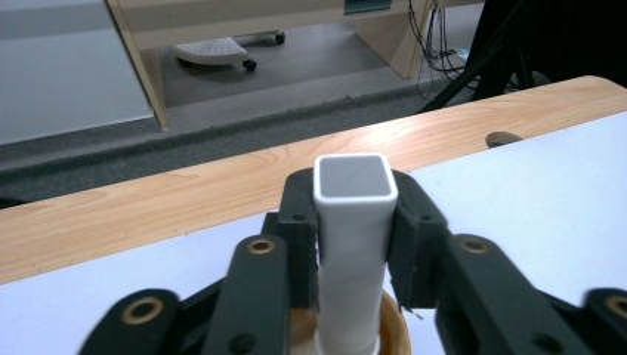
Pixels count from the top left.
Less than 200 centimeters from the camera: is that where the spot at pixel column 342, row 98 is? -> Yes.
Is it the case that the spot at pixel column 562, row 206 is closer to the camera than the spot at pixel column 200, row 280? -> No.
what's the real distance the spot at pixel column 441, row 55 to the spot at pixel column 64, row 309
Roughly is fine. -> Approximately 183 centimeters.
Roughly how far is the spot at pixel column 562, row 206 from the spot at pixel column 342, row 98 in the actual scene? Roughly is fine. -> Approximately 128 centimeters.
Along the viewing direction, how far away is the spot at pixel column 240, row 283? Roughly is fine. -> Maybe 6 centimeters.
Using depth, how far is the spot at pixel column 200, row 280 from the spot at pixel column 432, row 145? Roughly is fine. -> It comes to 27 centimeters.
